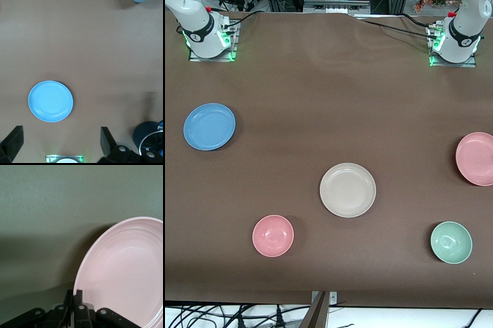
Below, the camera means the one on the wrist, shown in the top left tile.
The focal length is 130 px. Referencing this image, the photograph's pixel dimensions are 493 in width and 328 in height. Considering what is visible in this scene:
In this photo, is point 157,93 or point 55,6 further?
point 157,93

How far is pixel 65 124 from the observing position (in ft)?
2.07

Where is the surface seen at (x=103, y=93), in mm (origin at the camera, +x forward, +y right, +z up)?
(600, 98, -56)

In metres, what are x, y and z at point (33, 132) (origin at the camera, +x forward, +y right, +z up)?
(0.637, -0.238, -0.257)

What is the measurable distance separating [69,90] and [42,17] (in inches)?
12.51

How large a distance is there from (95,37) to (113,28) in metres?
0.08

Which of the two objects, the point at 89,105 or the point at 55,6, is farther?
the point at 89,105

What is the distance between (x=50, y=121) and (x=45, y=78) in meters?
0.20

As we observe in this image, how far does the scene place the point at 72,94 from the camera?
59.4 centimetres

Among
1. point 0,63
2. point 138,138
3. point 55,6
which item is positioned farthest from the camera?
point 138,138

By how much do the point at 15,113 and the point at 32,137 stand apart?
148 mm

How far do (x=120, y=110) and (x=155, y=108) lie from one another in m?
0.17

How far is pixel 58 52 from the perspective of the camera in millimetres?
545

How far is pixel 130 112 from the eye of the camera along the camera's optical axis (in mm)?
628

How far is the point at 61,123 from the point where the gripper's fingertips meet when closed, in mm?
496

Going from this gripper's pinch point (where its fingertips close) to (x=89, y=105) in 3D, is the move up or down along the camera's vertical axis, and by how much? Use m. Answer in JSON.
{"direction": "down", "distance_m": 0.050}

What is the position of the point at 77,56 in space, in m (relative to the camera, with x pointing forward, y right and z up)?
(0.553, -0.017, 0.103)

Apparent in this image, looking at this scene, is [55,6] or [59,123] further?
[59,123]

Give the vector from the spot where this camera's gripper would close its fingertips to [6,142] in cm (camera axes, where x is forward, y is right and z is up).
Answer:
(-5.2, -4.3, 0.7)

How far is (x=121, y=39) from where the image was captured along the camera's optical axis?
0.54 metres

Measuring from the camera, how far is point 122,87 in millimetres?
595

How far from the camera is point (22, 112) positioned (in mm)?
608

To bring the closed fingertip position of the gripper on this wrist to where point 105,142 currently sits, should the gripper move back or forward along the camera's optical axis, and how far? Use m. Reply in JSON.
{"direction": "back", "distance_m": 0.037}

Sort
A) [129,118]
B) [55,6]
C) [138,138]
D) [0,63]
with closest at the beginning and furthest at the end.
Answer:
[55,6] → [0,63] → [138,138] → [129,118]

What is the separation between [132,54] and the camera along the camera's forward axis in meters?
0.56

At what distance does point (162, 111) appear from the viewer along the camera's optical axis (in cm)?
63.3

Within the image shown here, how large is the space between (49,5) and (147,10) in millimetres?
379
